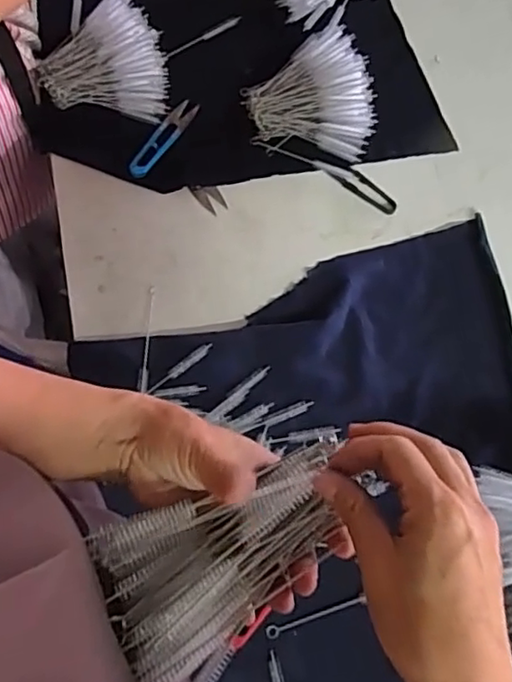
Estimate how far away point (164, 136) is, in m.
0.740
